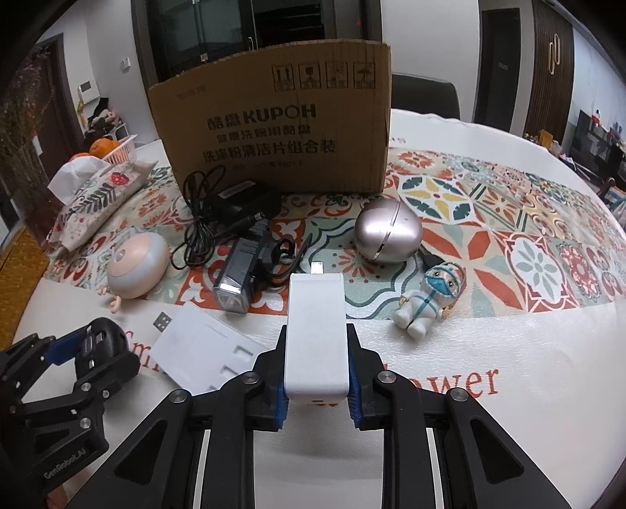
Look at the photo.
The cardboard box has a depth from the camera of 6.7 in.
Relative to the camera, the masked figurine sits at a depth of 5.1 in.
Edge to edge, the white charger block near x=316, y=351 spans 0.8 in.
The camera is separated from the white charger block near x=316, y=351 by 3.1 in.
